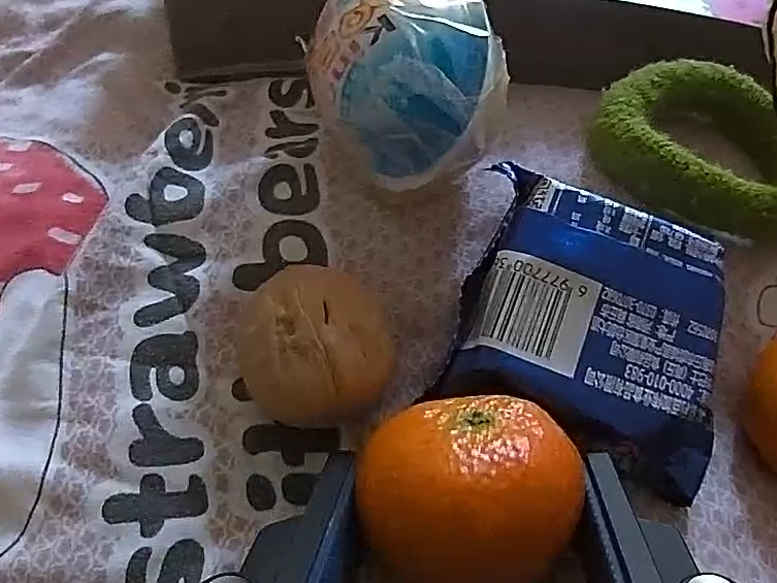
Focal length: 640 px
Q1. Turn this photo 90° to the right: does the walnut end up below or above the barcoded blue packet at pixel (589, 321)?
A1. above

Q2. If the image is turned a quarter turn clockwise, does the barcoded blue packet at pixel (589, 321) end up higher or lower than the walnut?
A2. lower

